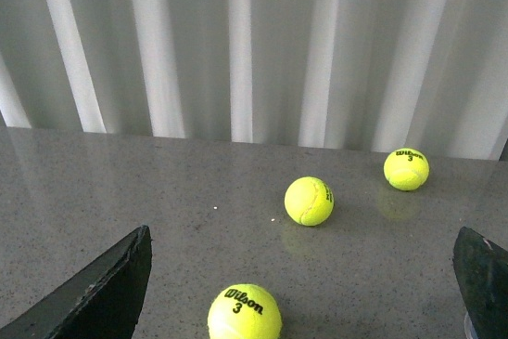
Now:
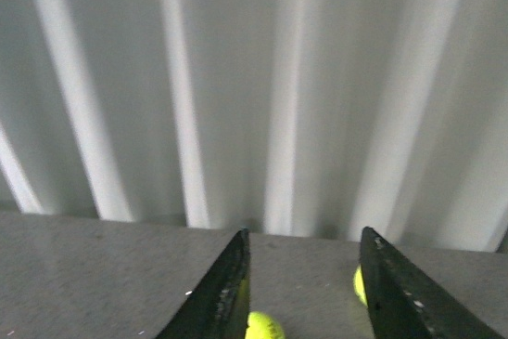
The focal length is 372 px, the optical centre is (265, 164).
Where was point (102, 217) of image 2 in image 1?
[157, 135]
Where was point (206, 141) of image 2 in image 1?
[256, 54]
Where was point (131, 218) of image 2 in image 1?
[184, 135]
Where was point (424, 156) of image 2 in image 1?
[439, 65]
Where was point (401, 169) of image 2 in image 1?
[421, 76]
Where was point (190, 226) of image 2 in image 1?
[235, 140]
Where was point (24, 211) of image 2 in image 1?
[88, 131]
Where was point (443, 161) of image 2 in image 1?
[455, 71]
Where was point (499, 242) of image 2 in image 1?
[501, 149]
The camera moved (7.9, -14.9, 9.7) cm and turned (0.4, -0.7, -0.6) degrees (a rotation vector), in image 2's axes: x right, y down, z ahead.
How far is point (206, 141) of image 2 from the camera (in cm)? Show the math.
Same point in image 1: (256, 54)
Lens distortion: small
Without the rotation = (256, 54) rotated by (-0.4, 0.7, 0.6) degrees = (262, 57)
Parallax in y = 57 - 141 = -84 px
Pixels from centre = 57 - 164 = -107 px
Depth = (focal length * move down - pixels from centre * move ahead) / parallax = (372 * (-14.9) - (-107) * 9.7) / (-84) = (-5542.8 - (-1037.9)) / (-84) = -4504.9 / (-84) = 53.6 cm
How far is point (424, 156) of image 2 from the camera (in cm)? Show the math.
Same point in image 1: (439, 65)
Lens distortion: small
Without the rotation = (439, 65) rotated by (-0.4, 0.7, 0.6) degrees = (445, 69)
Parallax in y = 69 - 156 = -87 px
Pixels from centre = 69 - 164 = -95 px
Depth = (focal length * move down - pixels from centre * move ahead) / parallax = (372 * (-14.9) - (-95) * 9.7) / (-87) = (-5542.8 - (-921.5)) / (-87) = -4621.3 / (-87) = 53.1 cm
